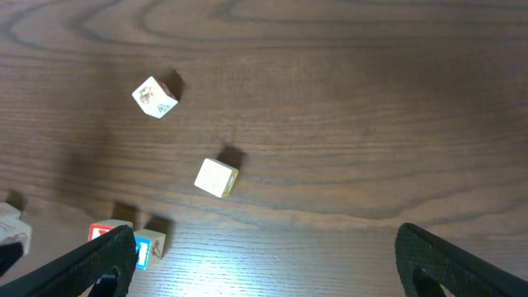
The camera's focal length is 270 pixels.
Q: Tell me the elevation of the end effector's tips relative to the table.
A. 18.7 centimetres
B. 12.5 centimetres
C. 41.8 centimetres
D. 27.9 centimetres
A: A. 18.7 centimetres
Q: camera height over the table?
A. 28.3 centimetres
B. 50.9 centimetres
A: A. 28.3 centimetres
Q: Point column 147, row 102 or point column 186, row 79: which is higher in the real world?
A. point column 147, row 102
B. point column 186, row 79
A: A. point column 147, row 102
